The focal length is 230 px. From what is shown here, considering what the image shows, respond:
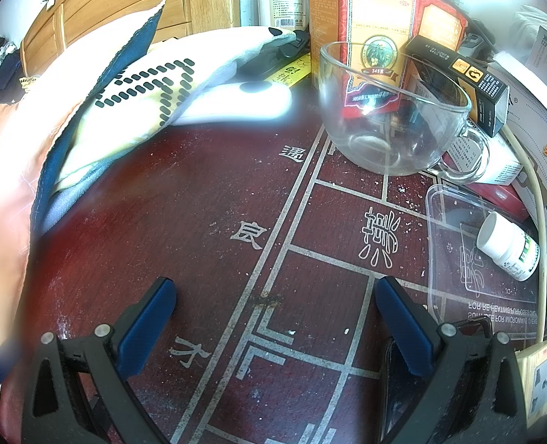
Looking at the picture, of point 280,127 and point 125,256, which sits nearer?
point 125,256

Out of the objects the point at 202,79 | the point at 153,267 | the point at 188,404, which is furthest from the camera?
the point at 202,79

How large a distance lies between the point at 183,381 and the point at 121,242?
0.376 ft

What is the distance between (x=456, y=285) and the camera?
0.12m

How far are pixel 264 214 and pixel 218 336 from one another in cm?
8.9

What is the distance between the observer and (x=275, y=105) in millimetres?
205

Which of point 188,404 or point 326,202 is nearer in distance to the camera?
point 188,404

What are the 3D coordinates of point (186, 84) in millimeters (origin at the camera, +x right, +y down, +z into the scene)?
(-84, -132, 182)

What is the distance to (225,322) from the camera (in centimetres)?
12.5

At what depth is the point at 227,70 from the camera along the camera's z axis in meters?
0.20

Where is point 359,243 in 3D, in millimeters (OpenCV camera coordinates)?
(59, 15, 151)

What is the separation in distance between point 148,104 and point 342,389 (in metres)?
0.27

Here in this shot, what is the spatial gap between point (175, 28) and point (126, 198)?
0.45 m

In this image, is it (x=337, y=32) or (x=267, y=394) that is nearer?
(x=267, y=394)

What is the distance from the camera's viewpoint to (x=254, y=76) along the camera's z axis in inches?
9.67

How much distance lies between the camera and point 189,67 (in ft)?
0.58

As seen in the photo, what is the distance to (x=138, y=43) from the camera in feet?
0.53

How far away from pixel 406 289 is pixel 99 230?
0.798 feet

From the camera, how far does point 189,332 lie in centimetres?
12.0

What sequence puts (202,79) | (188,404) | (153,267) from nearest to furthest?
(188,404), (153,267), (202,79)

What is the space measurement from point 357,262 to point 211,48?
23.8 cm

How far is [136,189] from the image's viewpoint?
0.18m

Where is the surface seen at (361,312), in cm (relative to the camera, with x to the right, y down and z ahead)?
(5.3, 5.5, 12.5)
